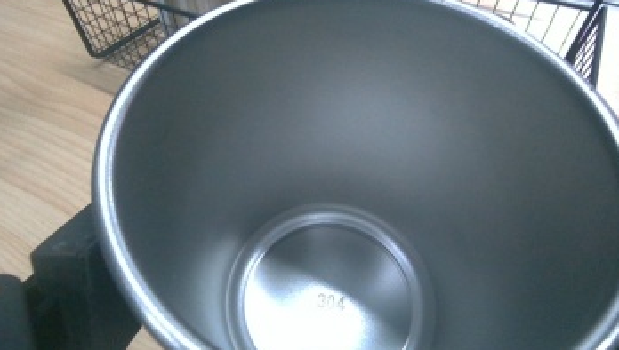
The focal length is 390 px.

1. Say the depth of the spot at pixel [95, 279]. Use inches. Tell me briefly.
About 2.5 inches.
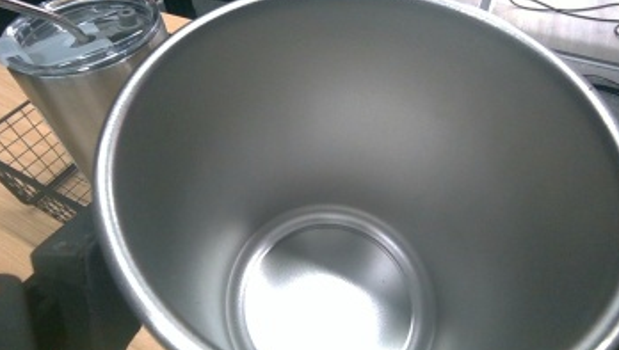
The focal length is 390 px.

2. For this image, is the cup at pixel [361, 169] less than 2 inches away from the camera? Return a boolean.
false
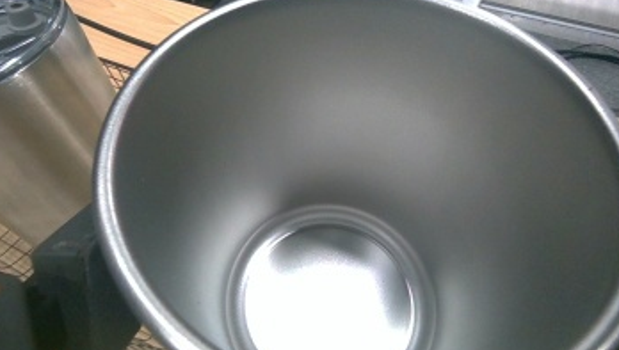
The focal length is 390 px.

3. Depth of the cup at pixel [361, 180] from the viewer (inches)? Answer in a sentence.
I'd say 5.0 inches.
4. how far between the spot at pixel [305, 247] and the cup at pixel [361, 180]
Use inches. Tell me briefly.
Approximately 1.2 inches.
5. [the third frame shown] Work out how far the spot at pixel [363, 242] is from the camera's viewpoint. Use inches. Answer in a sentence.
That's 5.3 inches.
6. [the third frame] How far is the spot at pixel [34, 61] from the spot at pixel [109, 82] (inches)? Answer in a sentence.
I get 1.8 inches.
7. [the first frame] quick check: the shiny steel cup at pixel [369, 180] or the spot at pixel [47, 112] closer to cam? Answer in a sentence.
The nearer one is the shiny steel cup at pixel [369, 180].
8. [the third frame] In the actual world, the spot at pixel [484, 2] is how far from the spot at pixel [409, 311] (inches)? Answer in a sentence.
My estimate is 69.2 inches.
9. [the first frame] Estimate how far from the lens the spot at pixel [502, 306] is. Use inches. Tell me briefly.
Around 3.5 inches.
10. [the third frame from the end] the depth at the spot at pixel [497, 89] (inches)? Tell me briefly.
Close to 3.5 inches.
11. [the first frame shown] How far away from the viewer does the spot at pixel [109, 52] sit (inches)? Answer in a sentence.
It's 13.9 inches away.
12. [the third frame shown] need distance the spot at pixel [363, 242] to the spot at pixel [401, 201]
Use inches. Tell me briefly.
Looks like 0.8 inches.
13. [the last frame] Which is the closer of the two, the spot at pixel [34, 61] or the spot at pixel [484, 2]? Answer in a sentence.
It looks like the spot at pixel [34, 61] is nearer.
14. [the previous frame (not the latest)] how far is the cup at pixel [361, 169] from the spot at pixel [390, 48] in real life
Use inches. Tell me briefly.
Around 1.6 inches.
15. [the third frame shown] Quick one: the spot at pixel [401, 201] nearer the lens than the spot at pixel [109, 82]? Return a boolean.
true
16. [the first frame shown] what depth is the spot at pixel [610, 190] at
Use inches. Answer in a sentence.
I'd say 2.8 inches.
